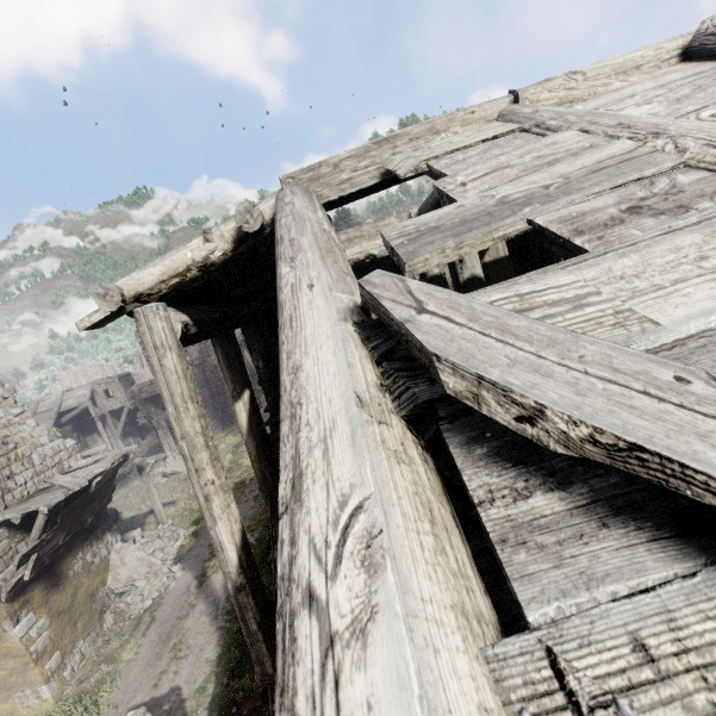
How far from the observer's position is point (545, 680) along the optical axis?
704 millimetres

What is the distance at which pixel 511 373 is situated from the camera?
104 cm

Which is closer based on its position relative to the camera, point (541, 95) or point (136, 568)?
point (541, 95)

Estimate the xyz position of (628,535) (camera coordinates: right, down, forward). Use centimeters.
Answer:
(61, 40, 85)

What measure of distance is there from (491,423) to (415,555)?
1.62 ft

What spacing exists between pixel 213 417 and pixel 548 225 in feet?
114

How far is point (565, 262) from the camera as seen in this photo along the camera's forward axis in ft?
5.83

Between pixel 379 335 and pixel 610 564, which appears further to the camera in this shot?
pixel 379 335

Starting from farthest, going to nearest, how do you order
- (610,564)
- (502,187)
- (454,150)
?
(454,150) > (502,187) > (610,564)

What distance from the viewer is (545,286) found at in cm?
167

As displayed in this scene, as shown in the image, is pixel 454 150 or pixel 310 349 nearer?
pixel 310 349

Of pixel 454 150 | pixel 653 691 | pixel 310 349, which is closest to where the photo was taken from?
pixel 653 691

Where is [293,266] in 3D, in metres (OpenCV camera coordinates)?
(-0.41, -0.59, 2.46)

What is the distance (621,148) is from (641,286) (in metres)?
1.66

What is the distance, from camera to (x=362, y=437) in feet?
3.77

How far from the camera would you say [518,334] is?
1233 mm

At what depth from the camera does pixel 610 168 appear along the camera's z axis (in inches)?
95.0

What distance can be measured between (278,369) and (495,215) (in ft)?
24.2

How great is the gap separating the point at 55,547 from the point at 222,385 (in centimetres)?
2215

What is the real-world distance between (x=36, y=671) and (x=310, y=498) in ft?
57.7

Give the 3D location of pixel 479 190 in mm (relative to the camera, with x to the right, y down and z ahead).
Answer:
(883, -1221, 2792)

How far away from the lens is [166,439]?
30.8m

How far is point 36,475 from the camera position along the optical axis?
1433 centimetres
